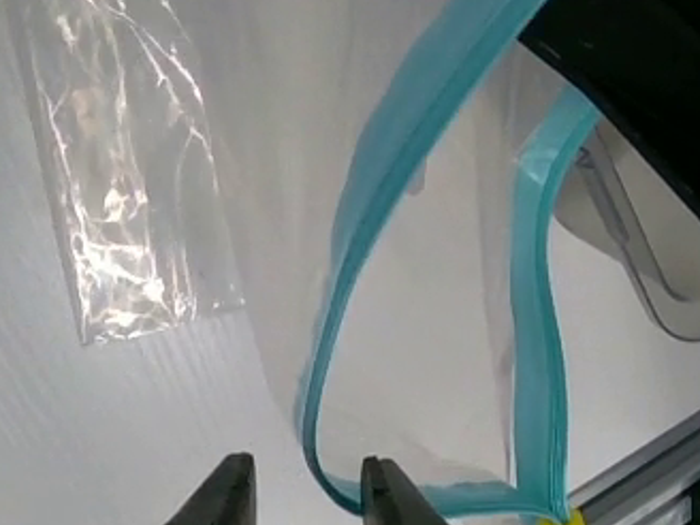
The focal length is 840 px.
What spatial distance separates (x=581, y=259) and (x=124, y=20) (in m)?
0.241

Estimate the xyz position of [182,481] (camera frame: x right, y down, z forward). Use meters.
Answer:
(-0.070, 0.091, 0.336)

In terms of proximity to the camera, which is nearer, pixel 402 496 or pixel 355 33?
pixel 402 496

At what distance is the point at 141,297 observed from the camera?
0.306 metres

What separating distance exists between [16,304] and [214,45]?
112mm

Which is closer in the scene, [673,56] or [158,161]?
[673,56]

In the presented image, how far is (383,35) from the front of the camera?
32.4cm

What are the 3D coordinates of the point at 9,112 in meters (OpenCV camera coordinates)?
(-0.108, -0.047, 0.267)

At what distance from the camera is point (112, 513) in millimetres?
324

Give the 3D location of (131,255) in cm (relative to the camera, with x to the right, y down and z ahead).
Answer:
(-7.9, -0.2, 30.0)

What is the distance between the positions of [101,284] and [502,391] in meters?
0.208

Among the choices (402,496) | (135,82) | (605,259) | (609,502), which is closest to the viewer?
(402,496)

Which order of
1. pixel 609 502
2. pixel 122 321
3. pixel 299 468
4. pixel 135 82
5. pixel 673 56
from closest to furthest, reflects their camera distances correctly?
pixel 673 56 → pixel 135 82 → pixel 122 321 → pixel 299 468 → pixel 609 502

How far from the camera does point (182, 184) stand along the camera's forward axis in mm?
302

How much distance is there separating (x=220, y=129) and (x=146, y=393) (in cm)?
10.4

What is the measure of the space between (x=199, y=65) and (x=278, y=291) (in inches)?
3.59

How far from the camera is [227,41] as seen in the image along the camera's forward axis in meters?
0.296

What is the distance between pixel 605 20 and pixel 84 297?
19.9 centimetres

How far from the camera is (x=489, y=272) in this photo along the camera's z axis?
0.386 metres

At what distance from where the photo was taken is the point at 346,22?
316 mm

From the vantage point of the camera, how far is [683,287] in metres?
0.328

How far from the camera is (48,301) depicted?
0.289m

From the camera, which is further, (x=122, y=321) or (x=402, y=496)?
(x=122, y=321)
